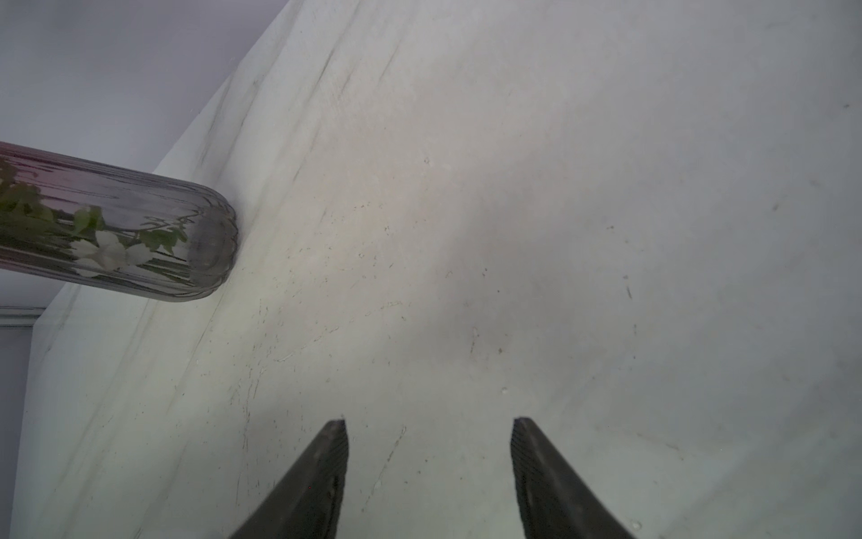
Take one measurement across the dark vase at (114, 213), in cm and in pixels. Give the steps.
Real size ≈ 8.4 cm
Opposite edges: (99, 286), (124, 169)
Size in pixels = √((124 − 99)² + (286 − 169)²) = 120 px
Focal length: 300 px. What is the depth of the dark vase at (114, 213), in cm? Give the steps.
Distance from the camera = focal length × real size ÷ size in pixels = 300 × 8.4 ÷ 120 = 21.0 cm
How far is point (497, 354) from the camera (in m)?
0.15
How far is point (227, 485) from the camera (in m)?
0.24
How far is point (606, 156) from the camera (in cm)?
14.4
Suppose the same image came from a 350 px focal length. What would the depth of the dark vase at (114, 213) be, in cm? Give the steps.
Distance from the camera = focal length × real size ÷ size in pixels = 350 × 8.4 ÷ 120 = 24.5 cm
